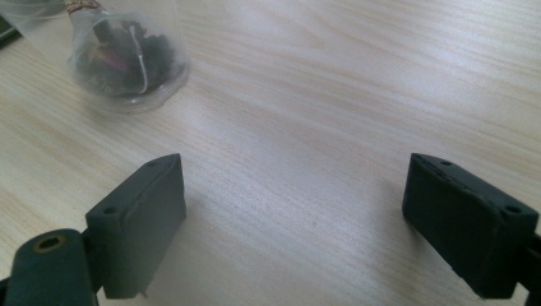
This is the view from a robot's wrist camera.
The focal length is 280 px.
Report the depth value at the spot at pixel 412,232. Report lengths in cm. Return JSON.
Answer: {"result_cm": 10.3}
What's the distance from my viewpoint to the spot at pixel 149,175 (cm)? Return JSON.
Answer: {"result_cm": 7.7}
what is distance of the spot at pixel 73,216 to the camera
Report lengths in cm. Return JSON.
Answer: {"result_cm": 10.6}
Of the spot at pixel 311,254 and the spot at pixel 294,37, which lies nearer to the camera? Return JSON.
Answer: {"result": "spot at pixel 311,254"}
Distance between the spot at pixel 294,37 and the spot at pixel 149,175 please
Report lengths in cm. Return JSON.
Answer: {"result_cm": 11.3}
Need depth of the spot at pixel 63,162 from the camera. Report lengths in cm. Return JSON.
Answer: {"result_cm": 11.7}
